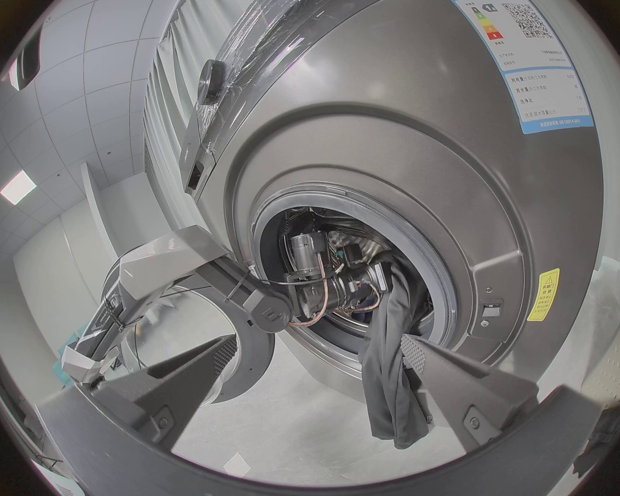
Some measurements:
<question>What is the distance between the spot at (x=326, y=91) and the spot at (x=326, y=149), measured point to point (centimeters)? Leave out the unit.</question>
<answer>4.7</answer>
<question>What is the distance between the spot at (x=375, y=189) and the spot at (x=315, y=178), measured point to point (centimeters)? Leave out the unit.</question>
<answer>6.0</answer>
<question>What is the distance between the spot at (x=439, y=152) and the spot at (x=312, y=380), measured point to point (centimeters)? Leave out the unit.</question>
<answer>66.7</answer>
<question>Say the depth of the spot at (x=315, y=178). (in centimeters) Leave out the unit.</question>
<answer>16.2</answer>
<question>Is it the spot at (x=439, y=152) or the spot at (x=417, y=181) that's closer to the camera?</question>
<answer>spot at (x=439, y=152)</answer>
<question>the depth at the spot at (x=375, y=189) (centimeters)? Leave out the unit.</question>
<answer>13.1</answer>
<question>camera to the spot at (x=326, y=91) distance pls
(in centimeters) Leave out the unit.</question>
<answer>10.2</answer>
